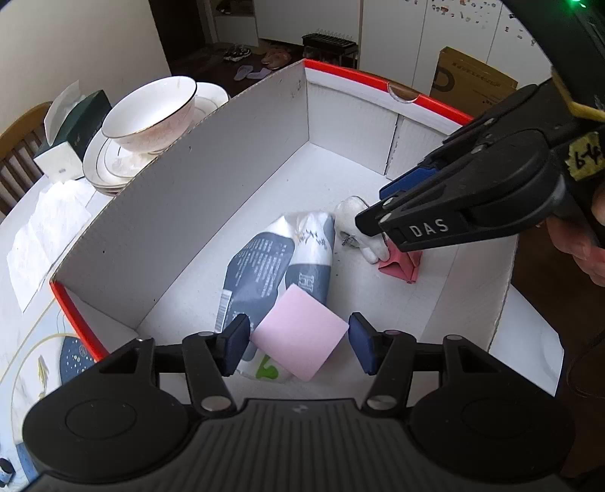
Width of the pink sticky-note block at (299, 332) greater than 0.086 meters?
Nope
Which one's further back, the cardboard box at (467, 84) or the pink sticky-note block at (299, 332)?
The cardboard box
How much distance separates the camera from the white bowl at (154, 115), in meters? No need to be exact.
0.28 meters
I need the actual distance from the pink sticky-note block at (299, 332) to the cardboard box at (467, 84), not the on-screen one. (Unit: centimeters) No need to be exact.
160 centimeters
